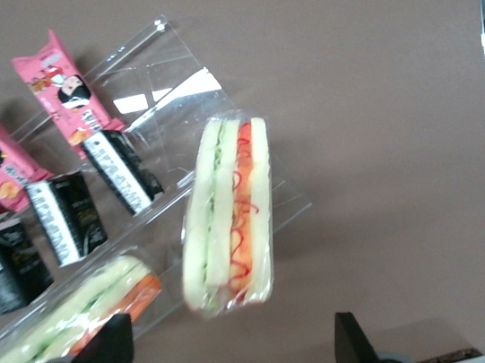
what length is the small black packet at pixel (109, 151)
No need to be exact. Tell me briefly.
The longest measurement of the small black packet at pixel (109, 151) is around 7 cm.
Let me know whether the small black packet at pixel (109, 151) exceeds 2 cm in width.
yep
